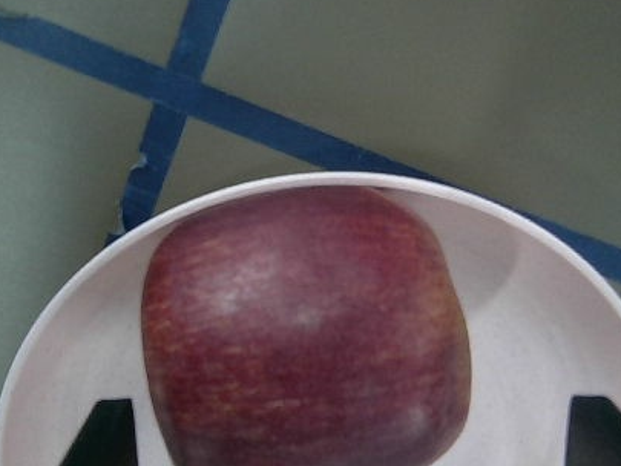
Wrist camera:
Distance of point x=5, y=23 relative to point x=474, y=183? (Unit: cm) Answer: Estimated: 13.5 cm.
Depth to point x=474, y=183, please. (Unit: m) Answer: It's about 0.206 m away.
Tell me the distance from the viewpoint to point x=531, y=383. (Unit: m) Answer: Approximately 0.219 m.
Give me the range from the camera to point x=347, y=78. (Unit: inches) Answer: Roughly 7.7 in.
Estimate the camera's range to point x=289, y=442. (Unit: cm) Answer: It's about 13.9 cm away.
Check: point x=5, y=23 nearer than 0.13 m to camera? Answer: no
